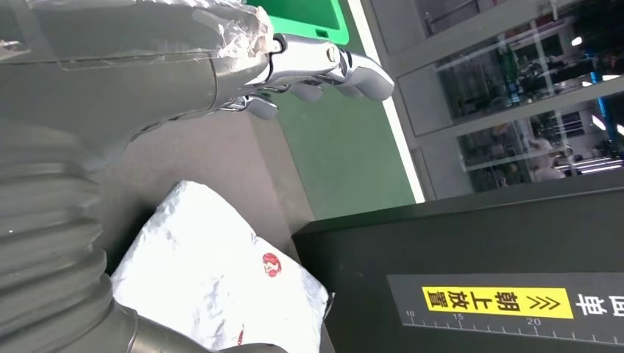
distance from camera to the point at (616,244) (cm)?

Approximately 16.3 centimeters.

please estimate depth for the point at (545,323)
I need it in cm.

The camera is 19.4 centimeters from the point at (545,323).

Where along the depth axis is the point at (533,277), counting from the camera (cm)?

Somewhere near 19.1 centimeters.

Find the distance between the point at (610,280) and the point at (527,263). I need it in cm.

Somewhere around 3.7 centimeters.

